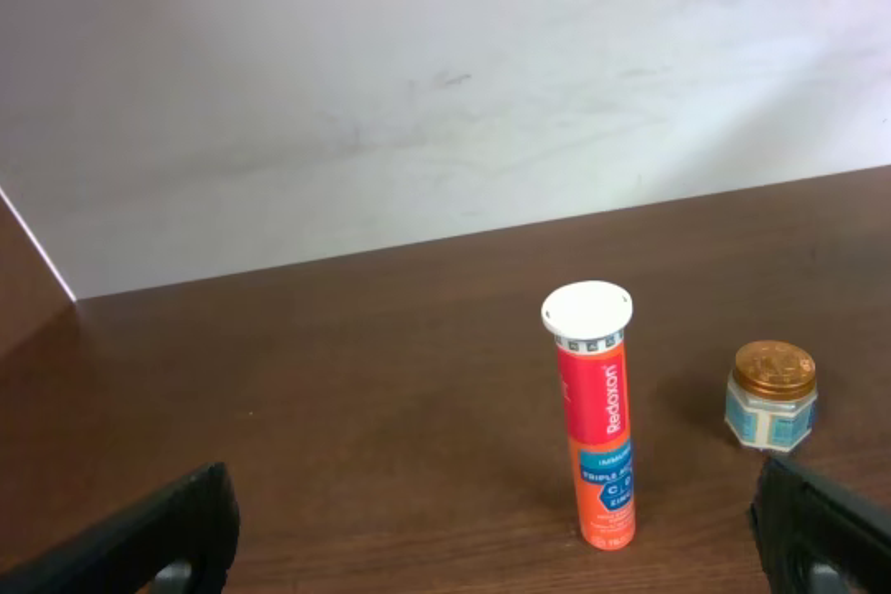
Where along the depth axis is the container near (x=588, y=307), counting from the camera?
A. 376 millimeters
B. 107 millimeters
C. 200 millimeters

C

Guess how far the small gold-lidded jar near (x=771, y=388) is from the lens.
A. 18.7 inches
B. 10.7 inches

B

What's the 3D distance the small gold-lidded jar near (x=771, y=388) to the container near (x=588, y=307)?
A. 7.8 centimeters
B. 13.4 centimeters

B

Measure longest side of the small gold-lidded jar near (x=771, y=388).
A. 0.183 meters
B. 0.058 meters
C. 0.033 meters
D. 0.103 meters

B

